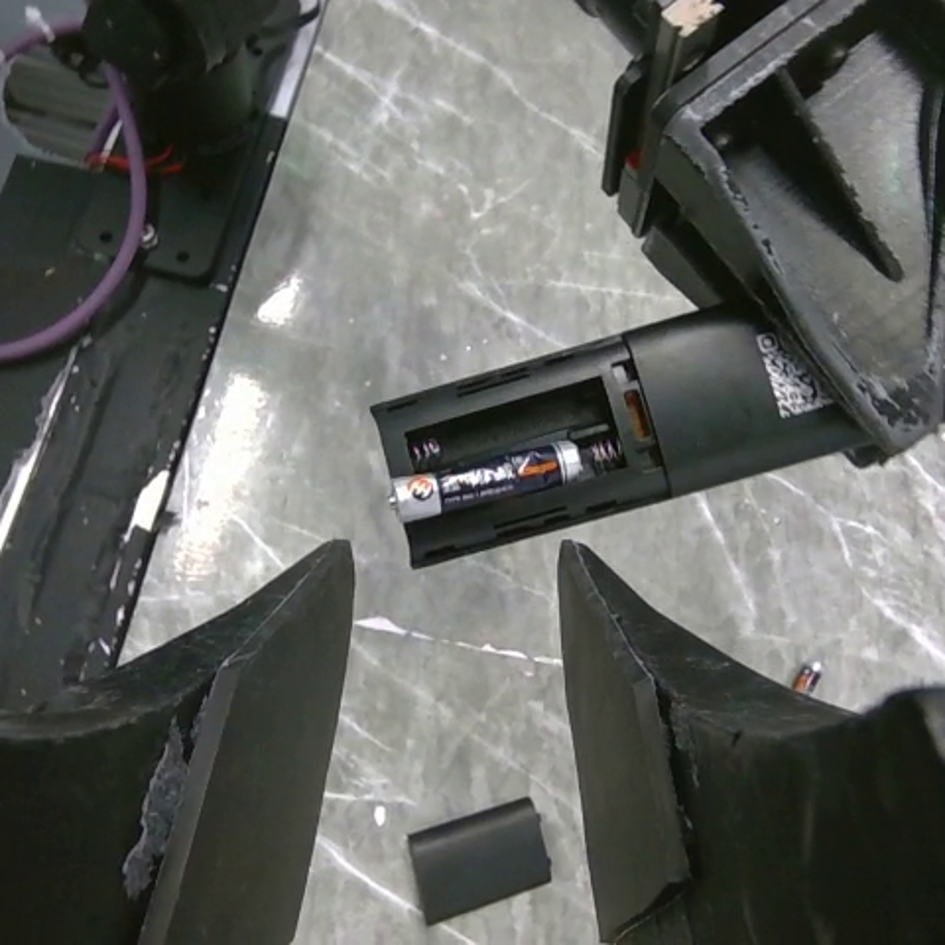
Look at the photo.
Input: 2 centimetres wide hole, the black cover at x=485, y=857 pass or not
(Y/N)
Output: N.
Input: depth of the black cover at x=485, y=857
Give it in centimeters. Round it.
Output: 36 centimetres.
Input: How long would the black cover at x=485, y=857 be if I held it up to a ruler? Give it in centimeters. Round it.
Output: 6 centimetres.
